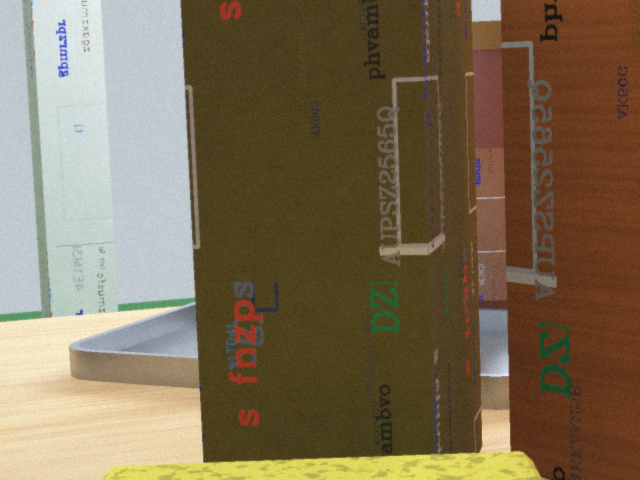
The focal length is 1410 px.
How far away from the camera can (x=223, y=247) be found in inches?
14.73

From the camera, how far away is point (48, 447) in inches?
19.05

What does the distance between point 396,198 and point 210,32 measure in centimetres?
6.5

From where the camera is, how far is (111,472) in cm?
33.3

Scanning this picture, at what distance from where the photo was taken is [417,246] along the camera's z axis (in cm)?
36.2

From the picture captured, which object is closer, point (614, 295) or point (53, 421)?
point (614, 295)

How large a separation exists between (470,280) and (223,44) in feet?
0.389

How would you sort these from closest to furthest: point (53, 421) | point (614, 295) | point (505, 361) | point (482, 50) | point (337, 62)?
point (337, 62) < point (614, 295) < point (53, 421) < point (505, 361) < point (482, 50)

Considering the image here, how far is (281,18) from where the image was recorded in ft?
1.189

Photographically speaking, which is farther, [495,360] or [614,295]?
[495,360]

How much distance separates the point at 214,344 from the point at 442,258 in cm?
6.6

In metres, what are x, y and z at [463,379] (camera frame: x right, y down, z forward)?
(0.043, 0.042, 0.421)

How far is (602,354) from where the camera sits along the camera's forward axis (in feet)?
1.322

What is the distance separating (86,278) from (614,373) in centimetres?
145.4

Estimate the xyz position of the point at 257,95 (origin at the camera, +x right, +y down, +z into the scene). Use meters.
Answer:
(-0.016, -0.038, 0.367)

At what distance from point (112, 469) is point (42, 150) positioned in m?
1.474

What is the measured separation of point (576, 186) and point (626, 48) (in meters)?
0.043

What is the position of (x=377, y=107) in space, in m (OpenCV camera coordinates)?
(0.015, -0.034, 0.359)

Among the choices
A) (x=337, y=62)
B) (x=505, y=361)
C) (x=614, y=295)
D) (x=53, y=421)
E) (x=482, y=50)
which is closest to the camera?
(x=337, y=62)

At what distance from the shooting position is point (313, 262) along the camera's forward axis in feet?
1.210

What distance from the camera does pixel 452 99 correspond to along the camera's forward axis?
1.323 feet

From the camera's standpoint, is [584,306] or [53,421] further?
[53,421]

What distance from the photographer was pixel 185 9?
0.368 meters
